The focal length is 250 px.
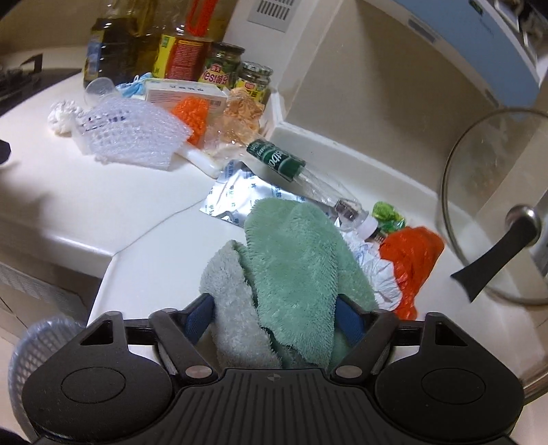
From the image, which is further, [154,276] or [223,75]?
[223,75]

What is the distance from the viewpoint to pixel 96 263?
0.549 feet

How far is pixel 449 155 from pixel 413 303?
278mm

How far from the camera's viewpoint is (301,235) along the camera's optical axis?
15.8 centimetres

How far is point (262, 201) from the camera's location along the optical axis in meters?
0.203

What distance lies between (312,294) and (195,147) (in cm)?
22.0

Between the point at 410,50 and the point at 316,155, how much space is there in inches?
8.09

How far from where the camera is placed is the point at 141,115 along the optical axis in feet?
0.768

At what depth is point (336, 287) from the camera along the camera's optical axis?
14.5cm

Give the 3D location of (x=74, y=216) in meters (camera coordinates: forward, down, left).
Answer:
(0.169, -0.017, 0.167)

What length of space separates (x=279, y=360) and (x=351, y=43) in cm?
33.2

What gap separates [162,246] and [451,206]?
487 millimetres

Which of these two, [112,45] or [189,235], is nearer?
[189,235]

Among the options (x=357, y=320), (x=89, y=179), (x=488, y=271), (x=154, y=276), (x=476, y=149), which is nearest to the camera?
(x=357, y=320)

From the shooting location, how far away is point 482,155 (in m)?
0.329

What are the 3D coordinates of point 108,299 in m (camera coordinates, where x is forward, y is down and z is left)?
(0.140, 0.042, 0.107)

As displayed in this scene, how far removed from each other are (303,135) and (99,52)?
38.6cm

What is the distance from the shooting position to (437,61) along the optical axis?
232mm

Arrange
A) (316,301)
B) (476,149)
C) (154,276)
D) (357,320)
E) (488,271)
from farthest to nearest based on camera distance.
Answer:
(476,149) → (488,271) → (154,276) → (316,301) → (357,320)

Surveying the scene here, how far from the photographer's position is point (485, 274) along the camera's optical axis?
276 millimetres

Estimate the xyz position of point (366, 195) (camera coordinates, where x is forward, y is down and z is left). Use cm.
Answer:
(37.5, -6.2, -14.7)

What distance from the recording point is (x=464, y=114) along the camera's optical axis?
11.13 inches

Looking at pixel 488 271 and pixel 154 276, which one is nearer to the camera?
pixel 154 276
